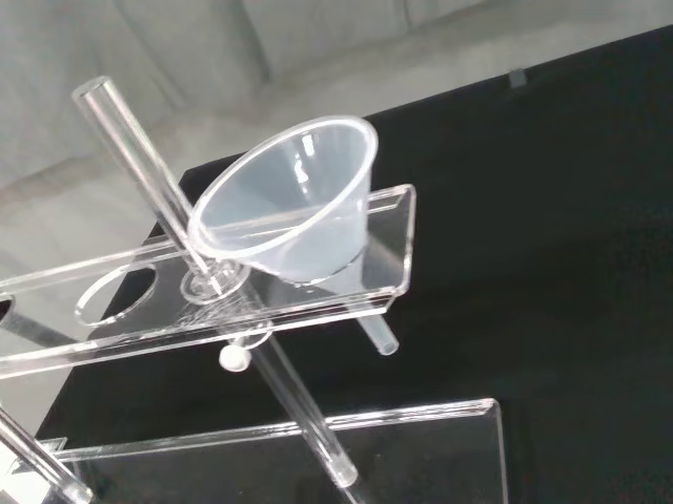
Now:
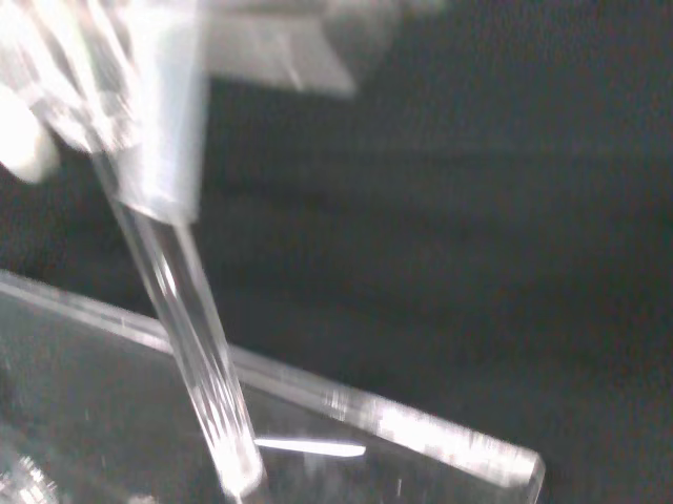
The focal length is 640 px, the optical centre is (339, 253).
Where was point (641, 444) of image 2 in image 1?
[605, 481]
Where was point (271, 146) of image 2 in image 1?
hidden
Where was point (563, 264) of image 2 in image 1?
[532, 348]
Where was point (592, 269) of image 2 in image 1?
[553, 348]
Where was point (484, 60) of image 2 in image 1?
[443, 175]
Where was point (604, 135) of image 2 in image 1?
[545, 225]
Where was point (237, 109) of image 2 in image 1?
hidden
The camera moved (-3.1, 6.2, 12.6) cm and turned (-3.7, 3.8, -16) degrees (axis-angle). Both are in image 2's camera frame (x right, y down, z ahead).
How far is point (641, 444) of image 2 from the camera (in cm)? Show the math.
In image 1: (605, 481)
Lens distortion: small
With the camera's turn undone = (605, 481) rotated by (3.7, -3.8, 16) degrees = (488, 487)
Shift in x = 488 − 641 = -153 px
Pixels from centre = 488 − 339 = 149 px
Depth = (focal length × move right − pixels from centre × move ahead) / shift = (640 × (-3.1) − 149 × 12.6) / (-153) = (-1984 − 1877.4) / (-153) = -3861.4 / (-153) = 25.2 cm
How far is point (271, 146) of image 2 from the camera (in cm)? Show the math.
In image 1: hidden, so can't triangulate
Depth by eye ≈ 45.4 cm
